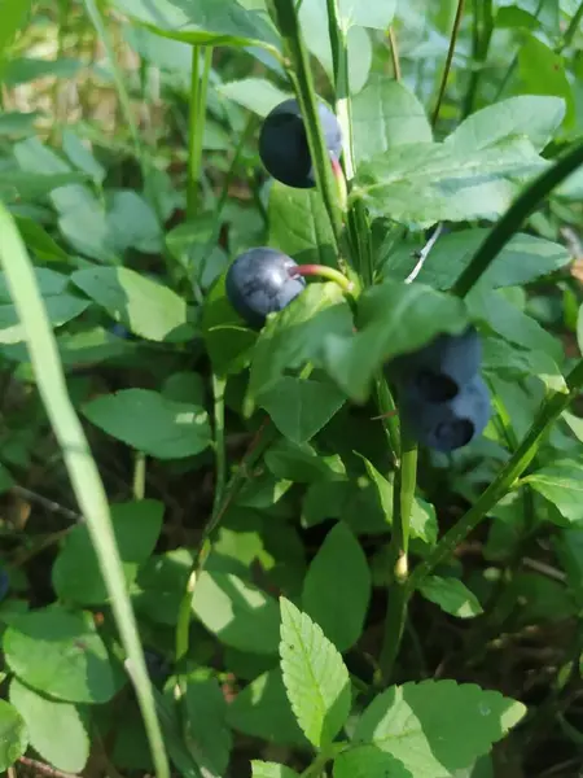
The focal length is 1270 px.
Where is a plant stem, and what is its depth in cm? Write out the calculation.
Position in the image: (398, 554)
Edge pixels: (388, 683), (408, 437)
Apparent size = √((408 - 388)² + (683 - 437)²) = 247 px
Actual size ≈ 2.6 cm
Depth = focal length × actual size / apparent size = 1270 × 2.6 / 247 = 13.4 cm
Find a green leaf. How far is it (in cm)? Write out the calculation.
Position in the image: (443, 182)
Edge pixels: (353, 192), (547, 164)
Apparent size = √((547 - 353)² + (192 - 164)²) = 196 px
Actual size ≈ 1.7 cm
Depth = focal length × actual size / apparent size = 1270 × 1.7 / 196 = 11.0 cm
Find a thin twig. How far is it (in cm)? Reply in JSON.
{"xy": [424, 253], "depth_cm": 12.8}
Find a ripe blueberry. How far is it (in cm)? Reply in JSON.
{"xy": [294, 144], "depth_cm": 12.2}
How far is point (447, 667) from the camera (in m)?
0.168
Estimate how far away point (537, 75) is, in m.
0.154
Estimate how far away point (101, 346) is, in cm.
16.2
